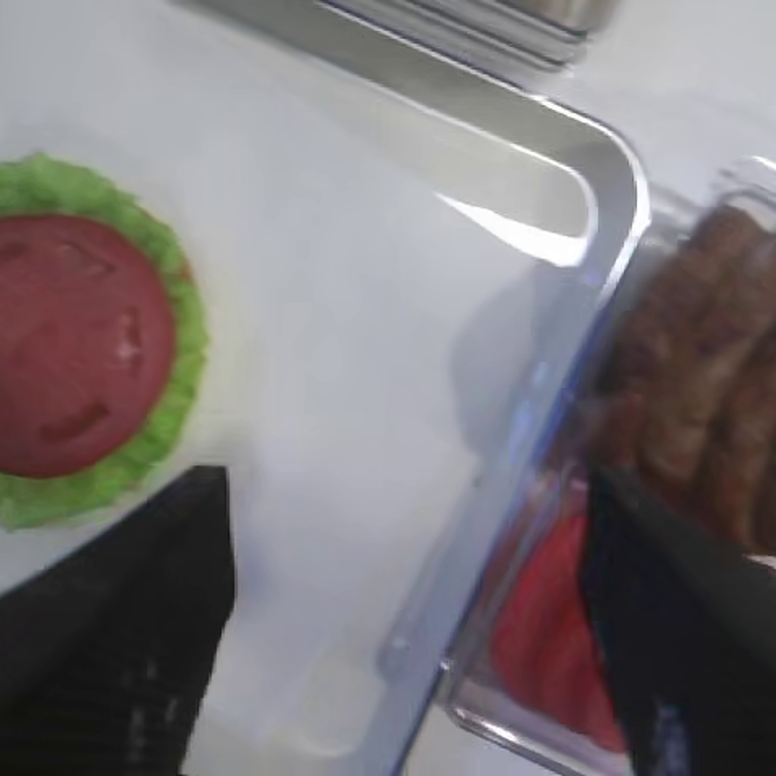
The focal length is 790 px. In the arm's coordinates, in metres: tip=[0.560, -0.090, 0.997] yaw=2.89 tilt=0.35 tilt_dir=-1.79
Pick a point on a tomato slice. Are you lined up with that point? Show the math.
Tomato slice: pixel (41, 351)
Going straight down, the gripper lands at: (409, 422)
Offset right in the image: about -0.113 m
Offset up in the image: about 0.025 m
Image right, in the arm's axes = (cos(yaw), sin(yaw)) = (cos(2.89), sin(2.89)) = (-0.969, 0.249)
Image up, in the arm's axes = (-sin(yaw), cos(yaw)) = (-0.249, -0.969)
Move = offset right * image right + offset up * image up = -0.113 * (-0.969, 0.249) + 0.025 * (-0.249, -0.969) = (0.103, -0.052) m
Goal = tip + move = (0.560, -0.090) + (0.103, -0.052) = (0.663, -0.142) m
Length of the move = sqrt(0.103^2 + (-0.052)^2) = 0.115 m
Lined up (within 0.02 m)? 0.115 >= 0.02, so no
